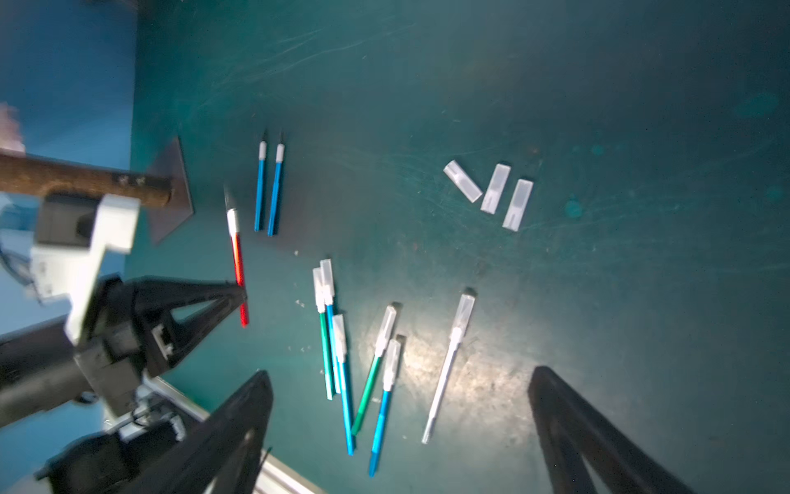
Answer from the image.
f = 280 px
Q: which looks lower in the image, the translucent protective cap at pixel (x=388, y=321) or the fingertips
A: the fingertips
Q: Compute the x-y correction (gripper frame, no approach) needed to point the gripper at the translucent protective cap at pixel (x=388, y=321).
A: 0.01m to the left / 0.12m down
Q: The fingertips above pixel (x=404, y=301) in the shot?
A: no
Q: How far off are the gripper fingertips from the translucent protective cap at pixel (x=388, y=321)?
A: 0.20m
